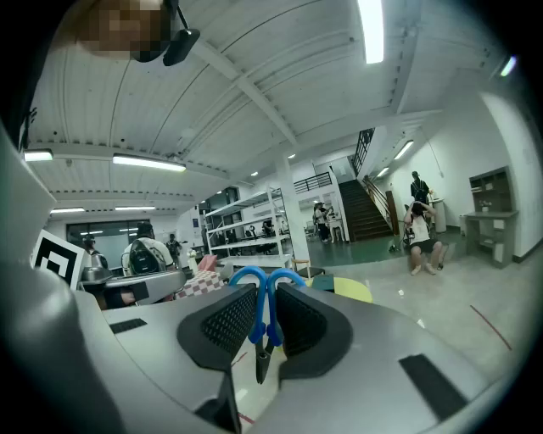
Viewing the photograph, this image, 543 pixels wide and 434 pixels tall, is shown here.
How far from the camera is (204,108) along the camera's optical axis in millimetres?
1218

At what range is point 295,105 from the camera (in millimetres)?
1450

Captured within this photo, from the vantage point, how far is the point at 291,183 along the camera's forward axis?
2.384 meters

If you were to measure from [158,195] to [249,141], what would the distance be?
3076 mm

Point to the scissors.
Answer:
(260, 297)

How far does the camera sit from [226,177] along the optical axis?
9.864ft

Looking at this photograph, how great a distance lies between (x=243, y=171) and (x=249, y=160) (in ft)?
0.955

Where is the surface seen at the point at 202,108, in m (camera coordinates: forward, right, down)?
(1.194, -0.839, -1.398)

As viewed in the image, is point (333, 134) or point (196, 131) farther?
point (333, 134)

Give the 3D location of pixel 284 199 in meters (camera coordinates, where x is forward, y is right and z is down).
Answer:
(2.386, 0.292, -0.369)

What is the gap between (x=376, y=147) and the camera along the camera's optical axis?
2.565 meters

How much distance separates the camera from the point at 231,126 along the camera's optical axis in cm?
166.9

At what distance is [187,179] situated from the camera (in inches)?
111.07

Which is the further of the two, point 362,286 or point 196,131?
point 196,131

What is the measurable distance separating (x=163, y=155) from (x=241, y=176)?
5.602 feet

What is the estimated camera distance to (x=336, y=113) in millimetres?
1602

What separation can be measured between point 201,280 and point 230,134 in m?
2.186

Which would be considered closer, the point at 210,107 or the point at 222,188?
the point at 210,107
